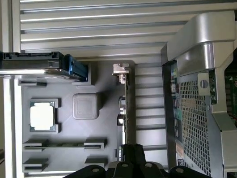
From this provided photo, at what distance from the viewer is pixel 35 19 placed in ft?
1.148

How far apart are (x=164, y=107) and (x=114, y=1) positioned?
0.230 meters

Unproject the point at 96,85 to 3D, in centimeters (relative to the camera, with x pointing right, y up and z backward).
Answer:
(-4.2, 0.8, -33.9)

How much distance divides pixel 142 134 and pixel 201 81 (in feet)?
0.613

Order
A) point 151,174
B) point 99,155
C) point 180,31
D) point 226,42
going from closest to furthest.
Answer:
point 151,174 → point 226,42 → point 180,31 → point 99,155

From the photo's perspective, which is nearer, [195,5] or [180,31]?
[180,31]

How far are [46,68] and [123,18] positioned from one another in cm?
21.5

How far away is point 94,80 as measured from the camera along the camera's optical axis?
333 millimetres

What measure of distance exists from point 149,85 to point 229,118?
0.176 m

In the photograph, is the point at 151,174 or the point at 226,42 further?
the point at 226,42

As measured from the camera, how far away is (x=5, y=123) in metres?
0.345

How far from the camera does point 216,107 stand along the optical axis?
186 mm

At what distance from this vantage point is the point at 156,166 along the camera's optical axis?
0.108 m

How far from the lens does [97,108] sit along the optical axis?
0.200 metres

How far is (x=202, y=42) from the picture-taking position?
177 mm

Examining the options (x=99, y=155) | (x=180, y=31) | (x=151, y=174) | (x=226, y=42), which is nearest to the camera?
(x=151, y=174)

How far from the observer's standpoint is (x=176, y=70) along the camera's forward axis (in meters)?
0.294

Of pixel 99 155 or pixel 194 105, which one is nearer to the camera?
pixel 194 105

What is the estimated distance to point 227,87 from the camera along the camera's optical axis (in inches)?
12.50

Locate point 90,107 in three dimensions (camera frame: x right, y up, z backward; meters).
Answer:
(-0.031, -0.021, -0.198)

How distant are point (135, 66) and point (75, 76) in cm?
13.0

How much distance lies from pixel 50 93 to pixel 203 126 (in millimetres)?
270

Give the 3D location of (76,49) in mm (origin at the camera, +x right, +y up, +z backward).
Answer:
(-84, 79, -348)
